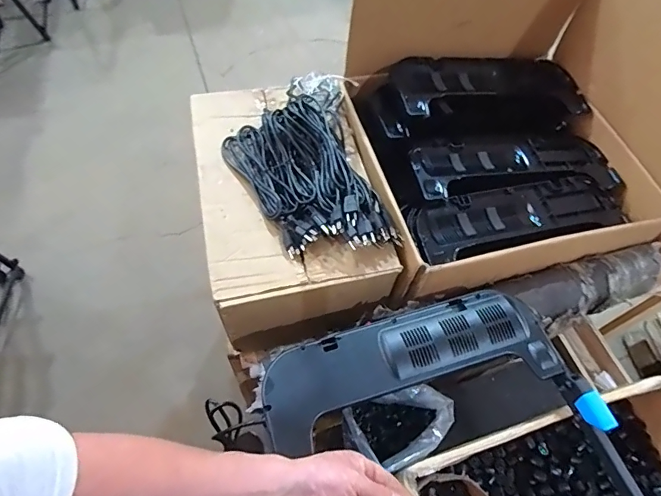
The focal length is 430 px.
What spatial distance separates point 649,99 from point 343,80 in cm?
67.2

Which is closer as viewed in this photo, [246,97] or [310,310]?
[310,310]

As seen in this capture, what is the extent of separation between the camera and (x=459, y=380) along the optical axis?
3.230ft

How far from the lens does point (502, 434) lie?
0.689 m

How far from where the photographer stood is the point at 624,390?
29.19 inches

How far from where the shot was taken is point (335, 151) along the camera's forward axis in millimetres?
831

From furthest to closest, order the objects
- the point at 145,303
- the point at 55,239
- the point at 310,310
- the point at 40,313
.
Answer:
the point at 55,239 > the point at 145,303 > the point at 40,313 > the point at 310,310

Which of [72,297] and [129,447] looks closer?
[129,447]

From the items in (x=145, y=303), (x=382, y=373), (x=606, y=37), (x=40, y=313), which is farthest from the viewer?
(x=145, y=303)

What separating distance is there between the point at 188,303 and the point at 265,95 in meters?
1.123

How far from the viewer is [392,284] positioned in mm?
812

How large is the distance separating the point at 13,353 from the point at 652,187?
2.040 metres

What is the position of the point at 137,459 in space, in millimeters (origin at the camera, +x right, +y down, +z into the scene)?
(-197, 215, 435)

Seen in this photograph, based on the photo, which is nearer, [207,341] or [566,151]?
[566,151]

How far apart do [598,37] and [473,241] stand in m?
0.602

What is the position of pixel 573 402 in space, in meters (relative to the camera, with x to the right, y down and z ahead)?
(0.382, 0.243, 0.670)

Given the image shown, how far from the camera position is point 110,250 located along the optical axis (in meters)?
1.721

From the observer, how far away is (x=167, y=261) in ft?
6.039

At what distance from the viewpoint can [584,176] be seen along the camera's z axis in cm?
97.9

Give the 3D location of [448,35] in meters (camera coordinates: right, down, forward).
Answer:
(0.265, -0.478, 0.962)

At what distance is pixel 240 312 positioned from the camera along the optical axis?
740mm

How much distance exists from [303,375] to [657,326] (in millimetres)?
1628

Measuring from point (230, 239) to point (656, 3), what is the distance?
3.191ft
